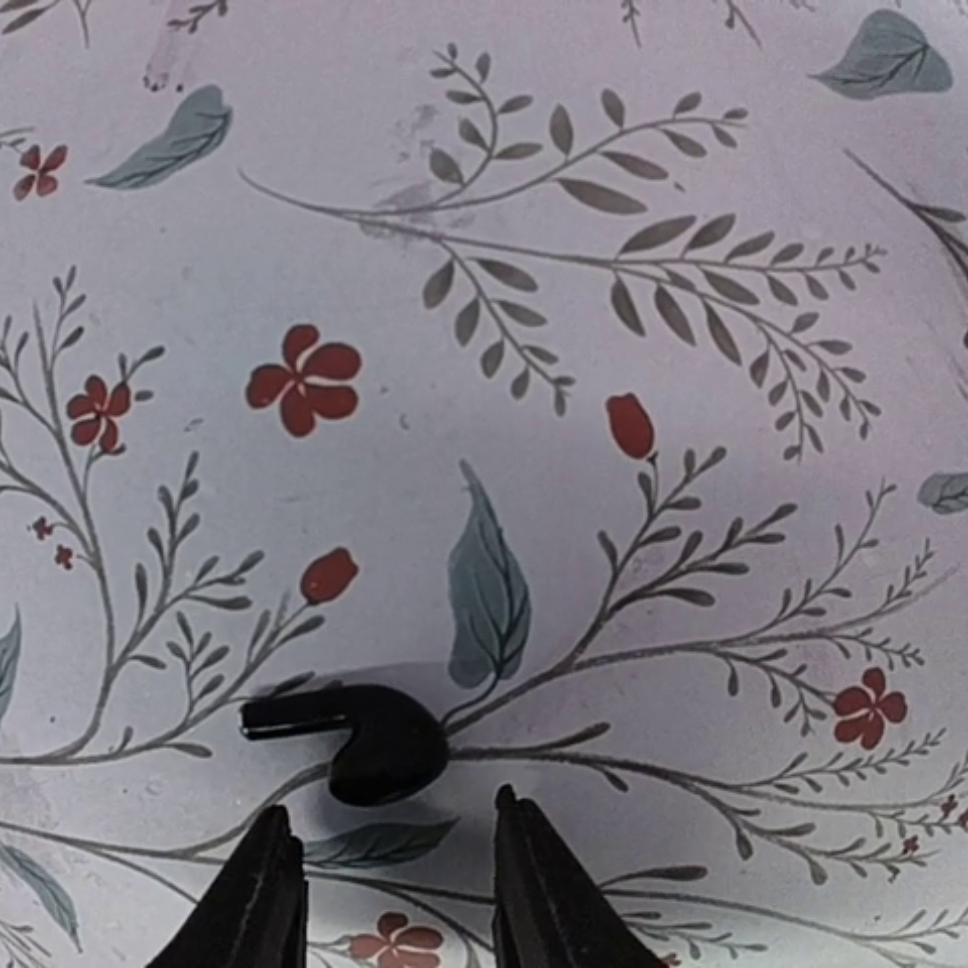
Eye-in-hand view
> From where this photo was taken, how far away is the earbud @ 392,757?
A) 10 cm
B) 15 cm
A
